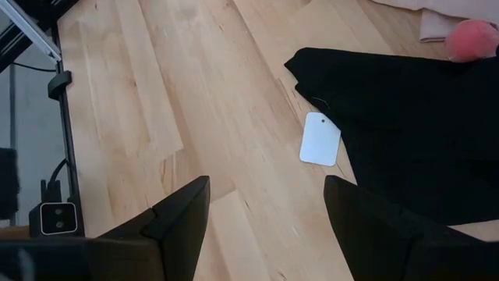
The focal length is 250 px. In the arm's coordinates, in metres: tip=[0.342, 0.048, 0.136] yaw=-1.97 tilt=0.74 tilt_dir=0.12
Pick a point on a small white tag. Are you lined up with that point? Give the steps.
Small white tag: at (323, 133)
Going straight down, the gripper lands at: (323, 200)
Offset right in the picture ≈ 0.004 m
Offset up in the picture ≈ 0.066 m
Picture right, in the arm's axes = (cos(yaw), sin(yaw)) = (cos(-1.97), sin(-1.97)) = (-0.389, -0.921)
Picture up, in the arm's axes = (-sin(yaw), cos(yaw)) = (0.921, -0.389)
Move = offset right × picture right + offset up × picture up = 0.004 × (-0.389, -0.921) + 0.066 × (0.921, -0.389) = (0.059, -0.029) m
Goal = tip + move = (0.342, 0.048) + (0.059, -0.029) = (0.401, 0.019) m
Length of the move = √(0.059² + (-0.029)²) = 0.066 m
Lined up (within 0.02 m)? 0.066 ≥ 0.02, so no
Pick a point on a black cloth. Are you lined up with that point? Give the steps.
Black cloth: at (411, 106)
Going straight down, the gripper lands at: (323, 200)
Offset right in the picture ≈ 0.083 m
Offset up in the picture ≈ 0.079 m
Picture right, in the arm's axes = (cos(yaw), sin(yaw)) = (cos(-1.97), sin(-1.97)) = (-0.389, -0.921)
Picture up, in the arm's axes = (-sin(yaw), cos(yaw)) = (0.921, -0.389)
Move = offset right × picture right + offset up × picture up = 0.083 × (-0.389, -0.921) + 0.079 × (0.921, -0.389) = (0.040, -0.107) m
Goal = tip + move = (0.342, 0.048) + (0.040, -0.107) = (0.382, -0.059) m
Length of the move = √(0.040² + (-0.107)²) = 0.114 m
Lined up (within 0.02 m)? 0.114 ≥ 0.02, so no
